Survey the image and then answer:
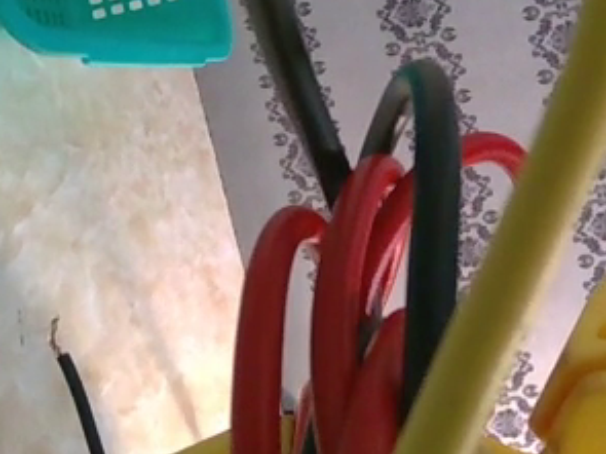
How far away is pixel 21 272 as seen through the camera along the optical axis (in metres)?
0.482

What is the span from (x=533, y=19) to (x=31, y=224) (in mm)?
478

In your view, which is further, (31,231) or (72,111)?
(72,111)

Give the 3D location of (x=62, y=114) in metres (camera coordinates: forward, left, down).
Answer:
(0.549, 0.161, -0.077)

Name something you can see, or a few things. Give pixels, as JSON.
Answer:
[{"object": "cables", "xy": [342, 329]}]

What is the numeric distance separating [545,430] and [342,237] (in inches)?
2.71

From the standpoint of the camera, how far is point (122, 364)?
1.843 feet

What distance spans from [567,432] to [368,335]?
0.210 feet

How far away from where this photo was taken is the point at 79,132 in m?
0.564

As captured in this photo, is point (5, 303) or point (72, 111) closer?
point (5, 303)

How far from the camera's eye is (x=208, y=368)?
0.678 m

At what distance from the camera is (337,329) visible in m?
0.074

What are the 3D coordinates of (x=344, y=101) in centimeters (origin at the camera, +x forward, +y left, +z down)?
(79.3, -4.1, -12.4)

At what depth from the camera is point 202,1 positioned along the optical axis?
0.566 metres

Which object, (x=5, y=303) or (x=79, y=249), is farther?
(x=79, y=249)

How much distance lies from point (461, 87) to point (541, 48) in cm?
8.2

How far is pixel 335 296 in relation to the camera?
0.248 feet

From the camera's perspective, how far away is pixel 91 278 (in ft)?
1.798
